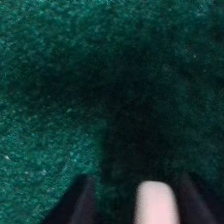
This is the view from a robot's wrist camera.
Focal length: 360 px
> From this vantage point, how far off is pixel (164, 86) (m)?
Approximately 0.112 m.
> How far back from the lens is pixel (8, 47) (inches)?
Around 4.5 in.
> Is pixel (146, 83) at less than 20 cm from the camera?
Yes.
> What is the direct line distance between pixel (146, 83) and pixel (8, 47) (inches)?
Best guess: 1.8 in.
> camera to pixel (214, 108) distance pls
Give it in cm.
About 11.1 cm.
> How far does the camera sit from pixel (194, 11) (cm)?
It's about 10.6 cm away.
